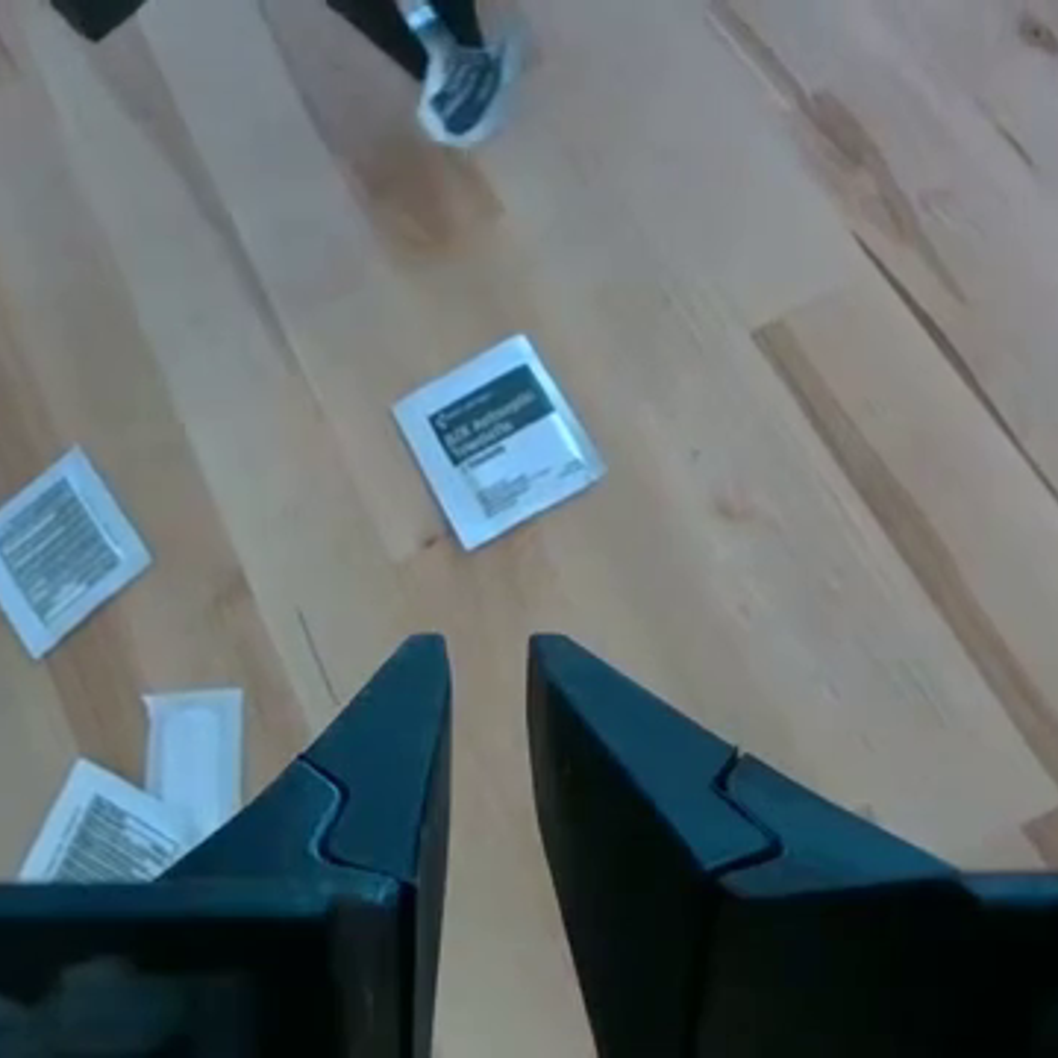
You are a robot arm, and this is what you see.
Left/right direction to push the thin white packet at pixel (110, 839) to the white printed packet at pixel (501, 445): right.
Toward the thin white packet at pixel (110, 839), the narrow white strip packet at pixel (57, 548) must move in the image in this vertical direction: down.
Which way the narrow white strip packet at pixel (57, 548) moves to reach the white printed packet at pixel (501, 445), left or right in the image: right.
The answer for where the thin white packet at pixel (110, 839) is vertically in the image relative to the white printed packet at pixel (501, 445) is down.
